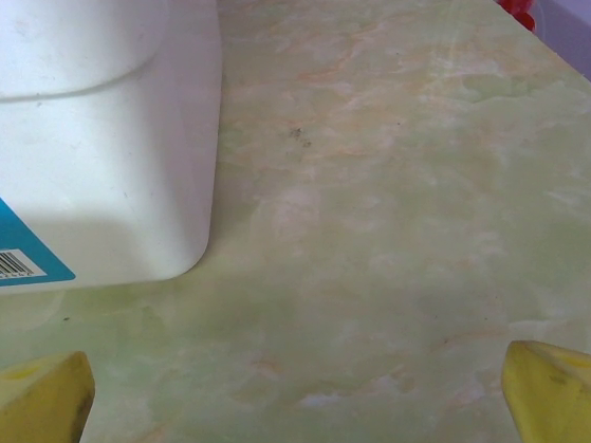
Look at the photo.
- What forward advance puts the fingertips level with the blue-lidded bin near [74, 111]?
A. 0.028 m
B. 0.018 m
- A.
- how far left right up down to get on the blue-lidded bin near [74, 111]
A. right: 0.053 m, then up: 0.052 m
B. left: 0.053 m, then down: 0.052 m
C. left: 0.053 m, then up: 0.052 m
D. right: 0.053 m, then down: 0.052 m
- C.
